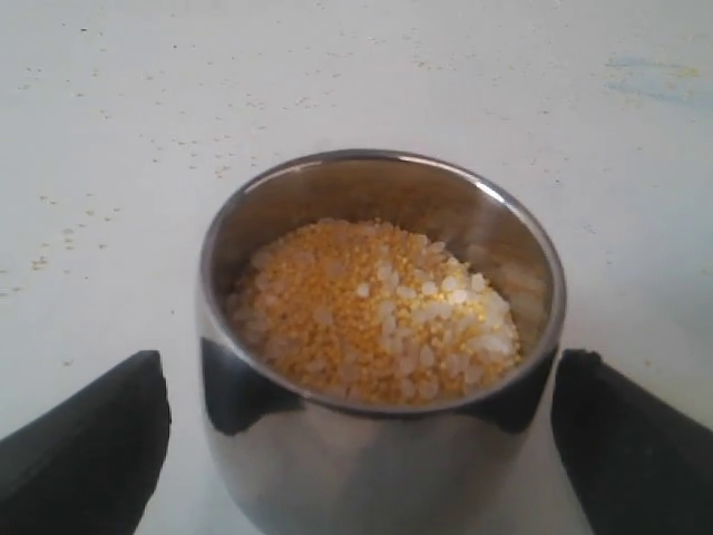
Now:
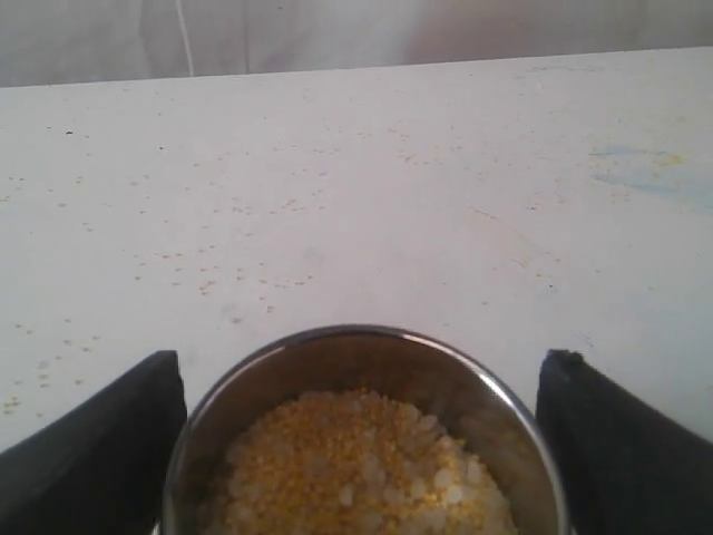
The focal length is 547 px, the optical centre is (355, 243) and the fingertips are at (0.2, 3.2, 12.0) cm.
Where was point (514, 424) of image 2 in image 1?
[517, 232]
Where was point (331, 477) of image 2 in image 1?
[349, 277]
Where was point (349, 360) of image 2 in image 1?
[362, 194]
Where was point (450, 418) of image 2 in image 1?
[458, 247]
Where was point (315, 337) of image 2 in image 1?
[329, 159]
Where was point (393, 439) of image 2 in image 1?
[405, 255]
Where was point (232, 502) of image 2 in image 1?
[259, 293]
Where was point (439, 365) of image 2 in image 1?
[445, 190]
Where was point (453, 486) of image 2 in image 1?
[459, 290]
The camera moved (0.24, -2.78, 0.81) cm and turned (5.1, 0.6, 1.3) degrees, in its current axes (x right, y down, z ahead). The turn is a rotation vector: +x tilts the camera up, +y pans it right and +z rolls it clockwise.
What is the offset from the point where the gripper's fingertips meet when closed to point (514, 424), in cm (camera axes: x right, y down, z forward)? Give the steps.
In image 1: (517, 232)
Lens distortion: small
Corrected for the turn = (517, 232) rotated by (-5.1, -0.6, -1.3) degrees = (511, 277)
Disparity in y = 277 − 424 = -147 px
Pixels from centre = 277 − 243 = 34 px
Depth = (focal length × move down − pixels from centre × move ahead) / disparity = (547 × (-2.78) − 34 × 0.81) / (-147) = (-1520.66 − 27.54) / (-147) = -1548.2 / (-147) = 10.5 cm
Right of the camera = (x − centre x) × depth / focal length = (514 − 355) × 10.5 / 547 = 3.1 cm
Down from the camera = (y − centre y) × depth / focal length = (424 − 243) × 10.5 / 547 = 3.5 cm
Offset = (right, down, depth) − fingertips = (3.1, 3.5, 10.5) − (0.2, 3.2, 12.0) = (2.9, 0.3, -1.5) cm
Between the fingers? maybe
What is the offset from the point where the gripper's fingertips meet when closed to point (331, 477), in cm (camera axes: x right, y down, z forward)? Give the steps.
In image 1: (349, 277)
Lens distortion: small
Corrected for the turn = (349, 277) rotated by (-5.1, -0.6, -1.3) degrees = (345, 326)
Disparity in y = 326 − 477 = -151 px
Pixels from centre = 326 − 243 = 83 px
Depth = (focal length × move down − pixels from centre × move ahead) / disparity = (547 × (-2.78) − 83 × 0.81) / (-151) = (-1520.66 − 67.23) / (-151) = -1587.89 / (-151) = 10.5 cm
Right of the camera = (x − centre x) × depth / focal length = (331 − 355) × 10.5 / 547 = -0.5 cm
Down from the camera = (y − centre y) × depth / focal length = (477 − 243) × 10.5 / 547 = 4.5 cm
Offset = (right, down, depth) − fingertips = (-0.5, 4.5, 10.5) − (0.2, 3.2, 12.0) = (-0.7, 1.3, -1.5) cm
Between the fingers? yes
